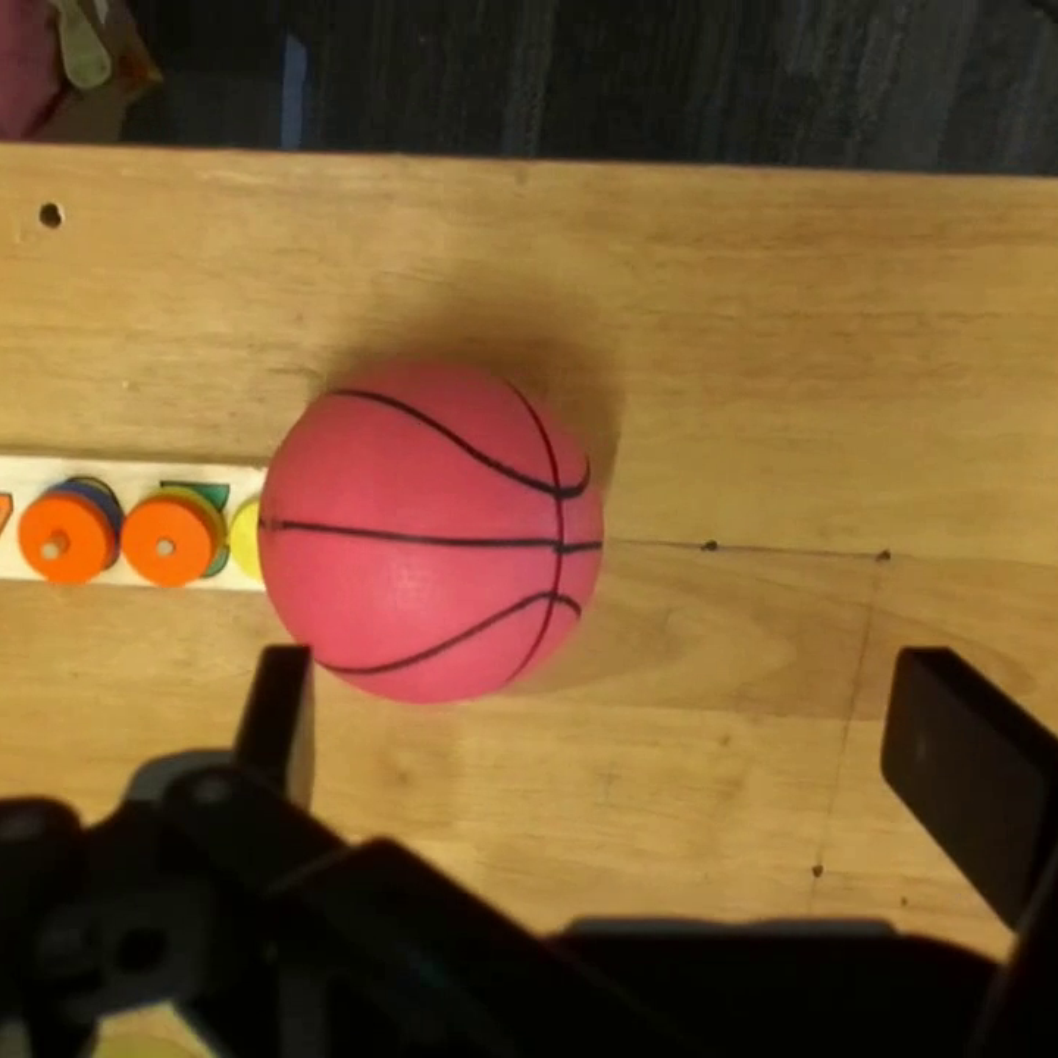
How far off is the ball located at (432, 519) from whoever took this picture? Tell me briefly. Approximately 32.0 cm.
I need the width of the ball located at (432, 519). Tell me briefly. Just about 11.0 cm.
